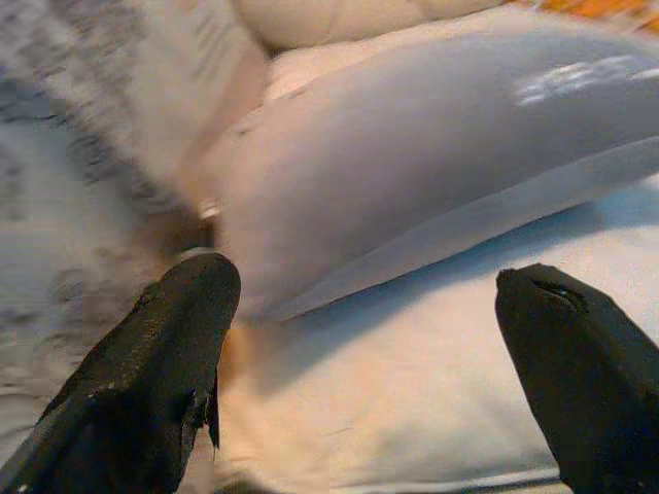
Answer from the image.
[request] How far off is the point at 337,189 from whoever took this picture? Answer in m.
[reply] Maybe 0.265 m.
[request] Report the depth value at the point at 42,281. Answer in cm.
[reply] It's about 24.2 cm away.
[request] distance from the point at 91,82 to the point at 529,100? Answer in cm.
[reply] About 34.3 cm.
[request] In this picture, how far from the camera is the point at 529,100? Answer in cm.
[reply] Maybe 28.4 cm.
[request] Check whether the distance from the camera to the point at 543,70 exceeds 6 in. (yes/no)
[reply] yes
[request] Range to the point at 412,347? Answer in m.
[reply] Close to 0.303 m.
